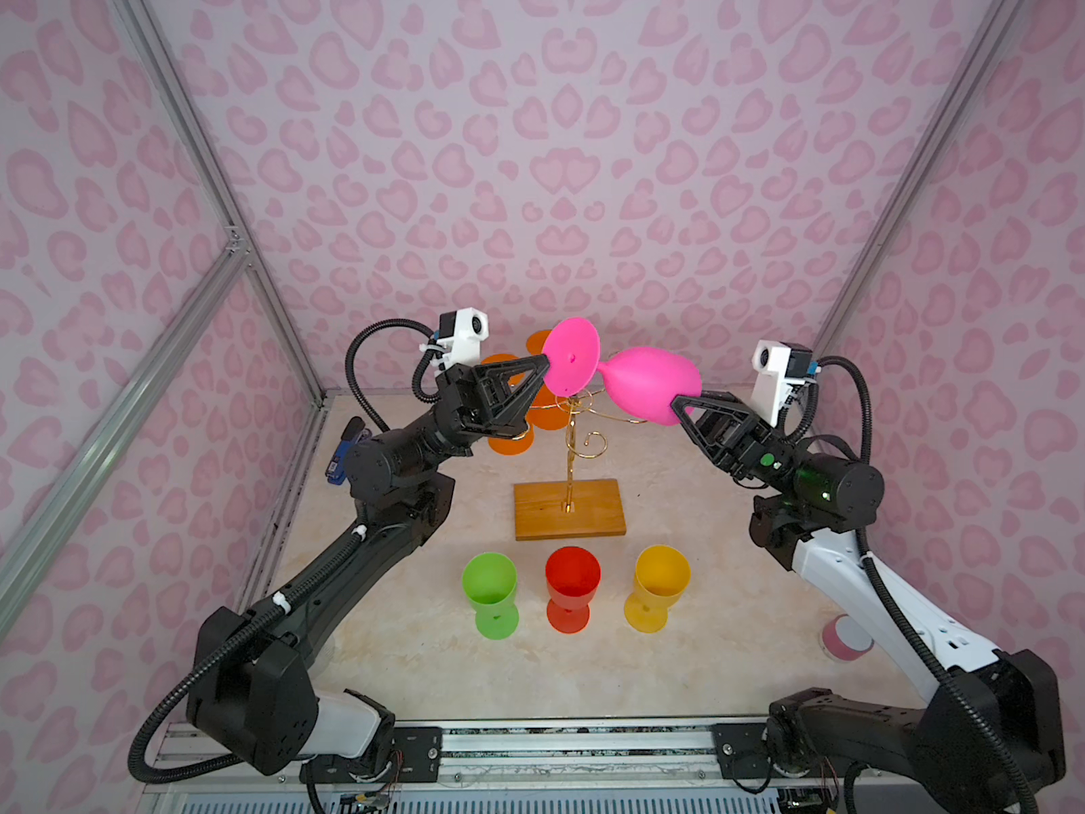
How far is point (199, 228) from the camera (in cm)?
86.6
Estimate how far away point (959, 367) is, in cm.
82.9
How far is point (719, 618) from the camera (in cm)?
88.2
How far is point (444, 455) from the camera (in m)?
0.555
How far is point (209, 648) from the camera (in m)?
0.422
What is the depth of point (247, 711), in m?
0.429
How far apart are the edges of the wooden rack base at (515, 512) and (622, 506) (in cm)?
21.5
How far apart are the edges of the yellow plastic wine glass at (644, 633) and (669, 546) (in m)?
0.199
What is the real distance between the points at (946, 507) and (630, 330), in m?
0.660
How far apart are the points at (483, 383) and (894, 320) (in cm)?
87.4
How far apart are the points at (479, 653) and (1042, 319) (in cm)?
95.4
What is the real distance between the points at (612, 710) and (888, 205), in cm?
99.9
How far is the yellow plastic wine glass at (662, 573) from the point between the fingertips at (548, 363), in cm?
46.7
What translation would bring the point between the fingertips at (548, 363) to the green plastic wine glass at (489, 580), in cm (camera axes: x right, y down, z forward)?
-8.5, 30.4, 31.4
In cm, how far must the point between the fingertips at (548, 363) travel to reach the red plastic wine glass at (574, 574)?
40.6
